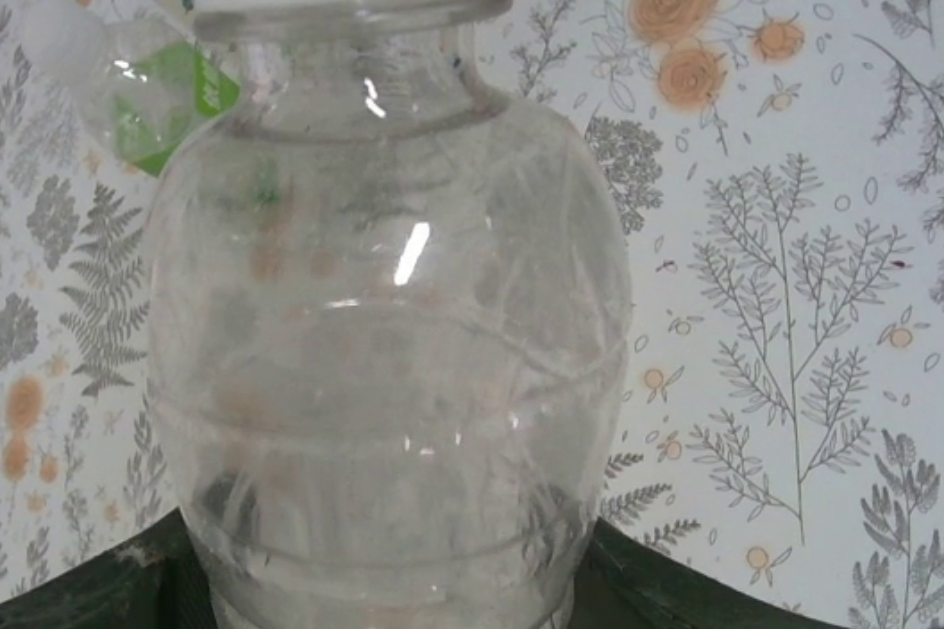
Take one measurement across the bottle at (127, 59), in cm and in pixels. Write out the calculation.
Real span ≈ 6.0 cm
Opposite edges: (77, 110), (164, 23)
Span in the image = √((164 - 77)² + (110 - 23)²) = 123 px
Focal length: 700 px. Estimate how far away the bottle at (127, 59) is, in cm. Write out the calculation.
Distance = focal length × real span / span in the image = 700 × 6.0 / 123 = 34.1 cm
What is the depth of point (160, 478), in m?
0.449
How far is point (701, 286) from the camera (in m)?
0.319
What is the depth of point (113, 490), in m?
0.466
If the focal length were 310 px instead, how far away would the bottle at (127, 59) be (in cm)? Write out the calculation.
Distance = focal length × real span / span in the image = 310 × 6.0 / 123 = 15.1 cm
